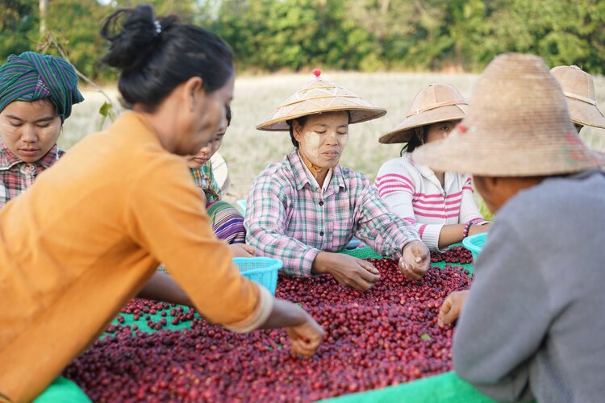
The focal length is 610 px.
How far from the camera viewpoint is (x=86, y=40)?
21359mm

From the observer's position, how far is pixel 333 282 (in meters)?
3.34

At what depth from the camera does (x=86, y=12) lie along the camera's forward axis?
1920cm

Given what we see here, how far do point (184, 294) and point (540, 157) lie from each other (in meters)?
1.42

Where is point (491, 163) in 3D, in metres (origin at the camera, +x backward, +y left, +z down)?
(-1.90, -0.59, -0.12)

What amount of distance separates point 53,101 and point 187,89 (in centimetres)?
170

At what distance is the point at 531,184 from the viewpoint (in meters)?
1.97

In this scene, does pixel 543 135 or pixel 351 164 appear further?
pixel 351 164

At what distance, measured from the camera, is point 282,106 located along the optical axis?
3.74 metres

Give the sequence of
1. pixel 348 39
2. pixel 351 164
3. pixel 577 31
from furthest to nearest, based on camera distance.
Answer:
pixel 348 39 → pixel 577 31 → pixel 351 164

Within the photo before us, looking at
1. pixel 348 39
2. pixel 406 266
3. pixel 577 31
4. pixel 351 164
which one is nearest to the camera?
pixel 406 266

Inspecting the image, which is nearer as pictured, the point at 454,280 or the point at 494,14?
the point at 454,280

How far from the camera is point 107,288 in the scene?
6.38 ft

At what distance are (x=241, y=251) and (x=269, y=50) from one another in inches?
1220

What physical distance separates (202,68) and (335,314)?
1.27 m

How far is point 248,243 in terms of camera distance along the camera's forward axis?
3.46 metres

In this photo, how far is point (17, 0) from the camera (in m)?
10.8

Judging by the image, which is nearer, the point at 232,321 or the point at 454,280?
the point at 232,321

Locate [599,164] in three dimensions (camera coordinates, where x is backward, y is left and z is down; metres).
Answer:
(-1.97, -0.96, -0.12)

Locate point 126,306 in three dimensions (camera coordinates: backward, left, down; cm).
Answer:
(-295, 85, 51)

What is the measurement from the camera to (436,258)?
12.9 feet

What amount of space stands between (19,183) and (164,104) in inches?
77.4

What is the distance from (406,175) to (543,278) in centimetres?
241
